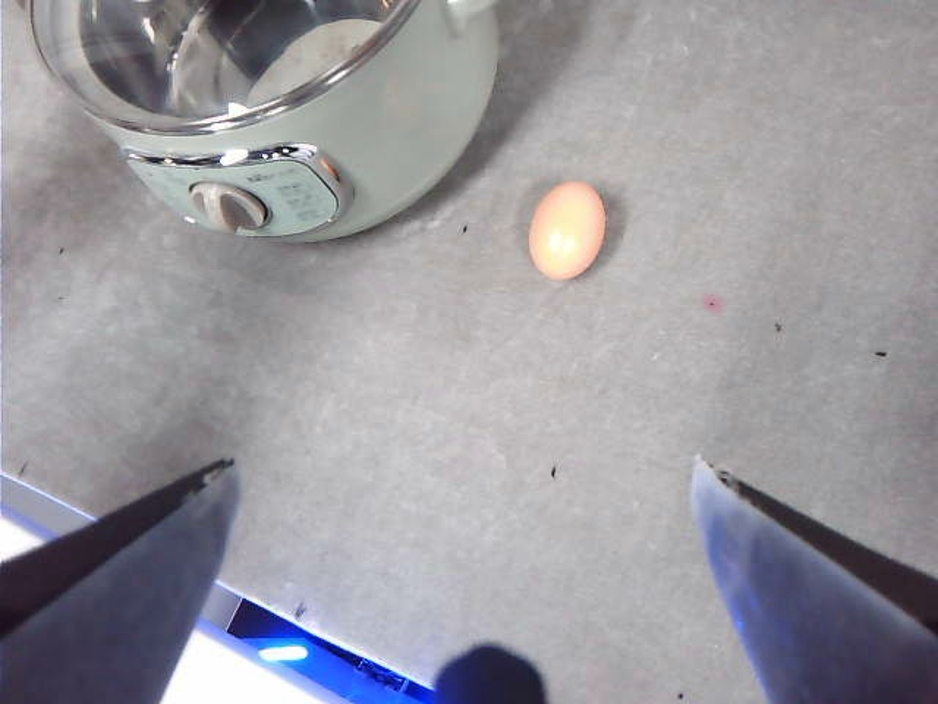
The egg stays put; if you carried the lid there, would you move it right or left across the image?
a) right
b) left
a
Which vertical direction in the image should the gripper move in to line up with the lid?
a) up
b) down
a
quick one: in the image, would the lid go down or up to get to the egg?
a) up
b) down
b
